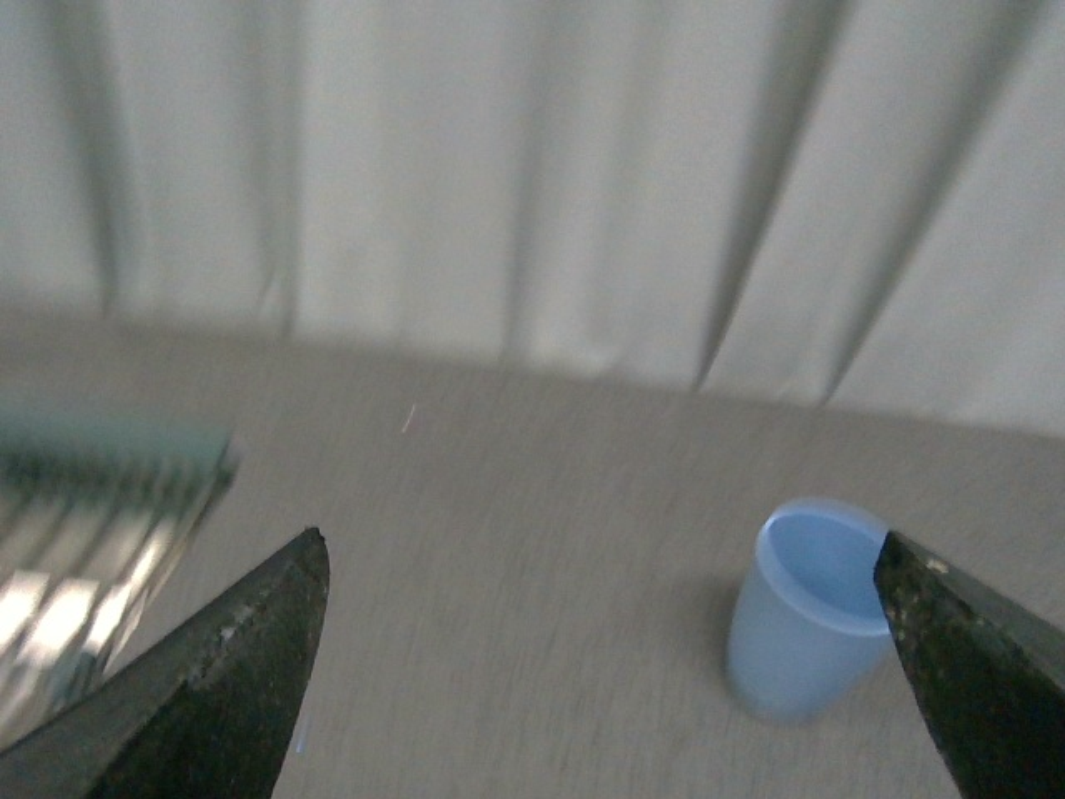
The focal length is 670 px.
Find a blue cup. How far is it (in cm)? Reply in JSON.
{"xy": [804, 650], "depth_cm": 34.1}
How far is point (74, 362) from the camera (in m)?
0.552
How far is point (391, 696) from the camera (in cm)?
35.8
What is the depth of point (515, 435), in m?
0.537
